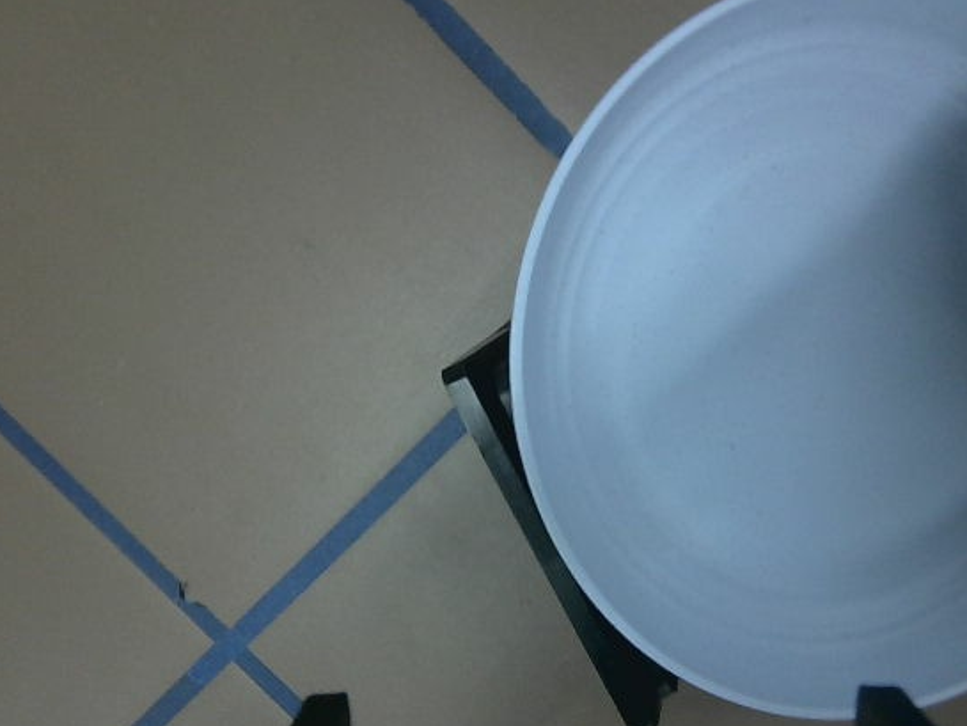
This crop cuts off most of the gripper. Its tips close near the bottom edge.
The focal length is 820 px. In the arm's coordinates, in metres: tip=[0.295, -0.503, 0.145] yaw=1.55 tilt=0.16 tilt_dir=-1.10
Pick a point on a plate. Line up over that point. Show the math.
Plate: pixel (802, 354)
Going straight down, the gripper lands at: (612, 591)
Offset right in the image ≈ 0.054 m
Offset up in the image ≈ 0.056 m
Image right, in the arm's axes = (cos(yaw), sin(yaw)) = (cos(1.55), sin(1.55)) = (0.021, 1.000)
Image up, in the arm's axes = (-sin(yaw), cos(yaw)) = (-1.000, 0.021)
Move = offset right · image right + offset up · image up = 0.054 · (0.021, 1.000) + 0.056 · (-1.000, 0.021) = (-0.055, 0.055) m
Target = tip + move = (0.295, -0.503) + (-0.055, 0.055) = (0.240, -0.448) m
Length of the move = √((-0.055)² + 0.055²) = 0.078 m
Lined up to begin with (within 0.02 m)? 0.078 ≥ 0.02, so no
